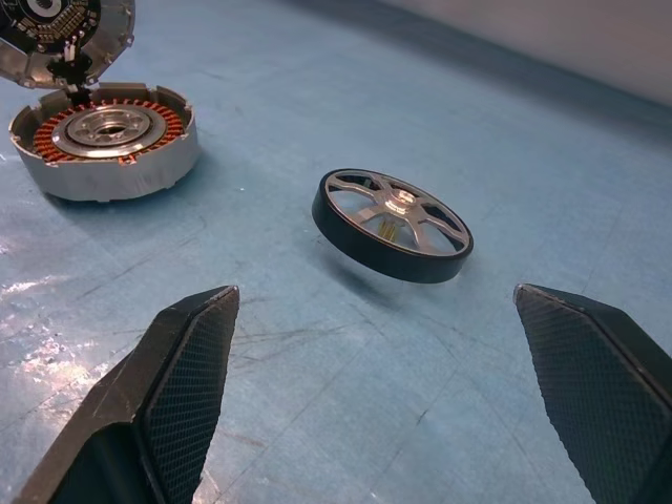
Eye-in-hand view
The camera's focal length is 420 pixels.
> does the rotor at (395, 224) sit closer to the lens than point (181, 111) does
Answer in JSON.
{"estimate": true}
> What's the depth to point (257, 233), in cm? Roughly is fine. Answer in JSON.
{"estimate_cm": 23}
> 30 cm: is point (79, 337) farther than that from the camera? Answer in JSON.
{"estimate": false}
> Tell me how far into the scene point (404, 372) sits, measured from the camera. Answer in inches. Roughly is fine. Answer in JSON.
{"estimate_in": 7}
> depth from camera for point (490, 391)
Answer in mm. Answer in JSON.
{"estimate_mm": 181}
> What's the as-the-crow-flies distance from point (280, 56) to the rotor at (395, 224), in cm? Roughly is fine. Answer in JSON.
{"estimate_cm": 30}
